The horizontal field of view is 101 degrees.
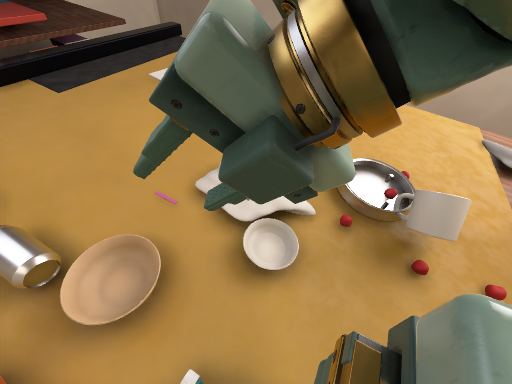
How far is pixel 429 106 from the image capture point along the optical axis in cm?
190.0

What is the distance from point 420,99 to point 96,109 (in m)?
0.856

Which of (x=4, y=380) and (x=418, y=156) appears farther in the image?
(x=418, y=156)

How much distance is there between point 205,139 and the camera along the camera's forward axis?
10.8 cm

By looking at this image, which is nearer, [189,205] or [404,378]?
[404,378]

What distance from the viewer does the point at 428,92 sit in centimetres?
7.4

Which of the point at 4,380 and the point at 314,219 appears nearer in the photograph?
the point at 4,380

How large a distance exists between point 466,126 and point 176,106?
1.215 m

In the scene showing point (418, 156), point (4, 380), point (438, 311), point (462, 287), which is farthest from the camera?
point (418, 156)

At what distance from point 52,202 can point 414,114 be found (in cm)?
123.8

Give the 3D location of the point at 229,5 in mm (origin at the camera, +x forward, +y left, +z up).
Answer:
(75, 10, 67)

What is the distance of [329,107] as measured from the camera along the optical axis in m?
0.080

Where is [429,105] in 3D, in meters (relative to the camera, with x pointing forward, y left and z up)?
(1.896, -1.567, 0.781)

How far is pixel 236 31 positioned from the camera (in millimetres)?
72

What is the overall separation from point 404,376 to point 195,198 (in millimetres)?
466

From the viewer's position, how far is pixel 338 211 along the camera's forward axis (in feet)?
1.669

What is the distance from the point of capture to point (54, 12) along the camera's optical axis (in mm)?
1356

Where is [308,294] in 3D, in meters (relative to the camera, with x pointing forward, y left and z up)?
(0.379, -0.095, -0.185)

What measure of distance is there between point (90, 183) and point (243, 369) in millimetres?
492

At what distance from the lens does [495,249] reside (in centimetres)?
48.6

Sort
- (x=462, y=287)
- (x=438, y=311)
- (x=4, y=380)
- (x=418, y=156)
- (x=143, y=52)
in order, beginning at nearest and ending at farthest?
(x=438, y=311) < (x=4, y=380) < (x=462, y=287) < (x=418, y=156) < (x=143, y=52)

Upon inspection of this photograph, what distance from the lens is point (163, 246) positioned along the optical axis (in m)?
0.407

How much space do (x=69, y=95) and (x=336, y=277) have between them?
97.2cm
